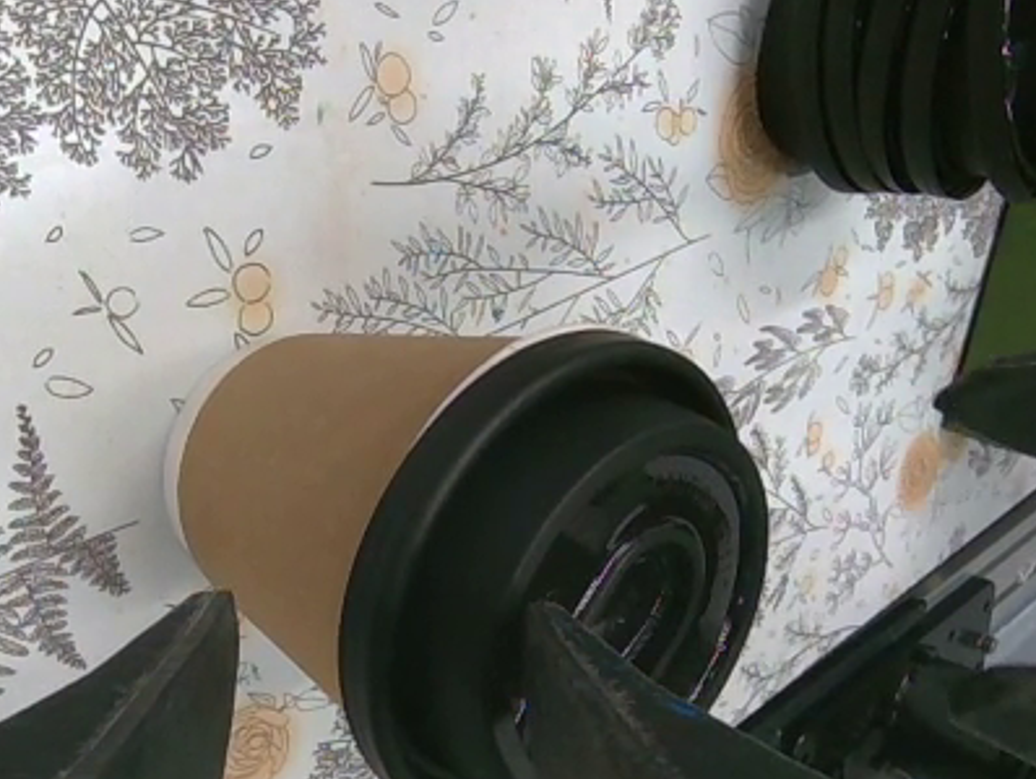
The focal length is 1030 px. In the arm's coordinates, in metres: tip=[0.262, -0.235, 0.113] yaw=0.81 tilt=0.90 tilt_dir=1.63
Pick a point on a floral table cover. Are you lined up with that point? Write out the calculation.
Floral table cover: pixel (37, 136)
Where the gripper would land, going straight down: (376, 622)
Gap right in the picture ≈ -0.007 m
Gap up in the picture ≈ 0.072 m
Picture right, in the arm's axes = (cos(yaw), sin(yaw)) = (cos(0.81), sin(0.81)) = (0.689, 0.724)
Picture up, in the arm's axes = (-sin(yaw), cos(yaw)) = (-0.724, 0.689)
Move = gap right · picture right + gap up · picture up = -0.007 · (0.689, 0.724) + 0.072 · (-0.724, 0.689) = (-0.057, 0.045) m
Target = tip + move = (0.262, -0.235) + (-0.057, 0.045) = (0.205, -0.190) m
Length of the move = √((-0.057)² + 0.045²) = 0.073 m
Lined up (within 0.02 m)? 0.073 ≥ 0.02, so no
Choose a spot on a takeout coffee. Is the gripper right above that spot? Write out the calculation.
Takeout coffee: pixel (386, 491)
Where the gripper would land, going straight down: (376, 622)
Gap right in the picture ≈ 0.005 m
Gap up in the picture ≈ 0.018 m
Picture right, in the arm's axes = (cos(yaw), sin(yaw)) = (cos(0.81), sin(0.81)) = (0.689, 0.724)
Picture up, in the arm's axes = (-sin(yaw), cos(yaw)) = (-0.724, 0.689)
Move = gap right · picture right + gap up · picture up = 0.005 · (0.689, 0.724) + 0.018 · (-0.724, 0.689) = (-0.010, 0.016) m
Target = tip + move = (0.262, -0.235) + (-0.010, 0.016) = (0.252, -0.219) m
Length of the move = √((-0.010)² + 0.016²) = 0.019 m
Lined up (within 0.02 m)? 0.019 < 0.02, so yes
